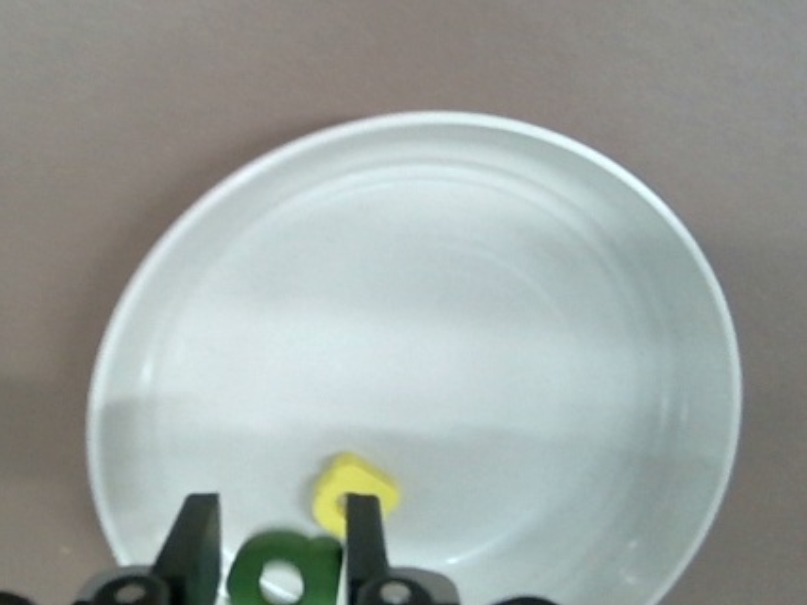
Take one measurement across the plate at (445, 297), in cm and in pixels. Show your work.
True size: about 18.9 cm
Edges: (116, 310), (740, 406)
Size in the image = sqrt((740 - 116)^2 + (406 - 310)^2) = 631 px
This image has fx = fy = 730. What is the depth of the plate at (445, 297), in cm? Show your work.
Depth = focal length * true size / size in the image = 730 * 18.9 / 631 = 21.9 cm
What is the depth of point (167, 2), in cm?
20.8
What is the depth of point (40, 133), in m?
0.214
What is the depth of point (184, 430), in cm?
23.0
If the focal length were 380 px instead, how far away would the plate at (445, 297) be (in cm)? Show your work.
Depth = focal length * true size / size in the image = 380 * 18.9 / 631 = 11.4 cm
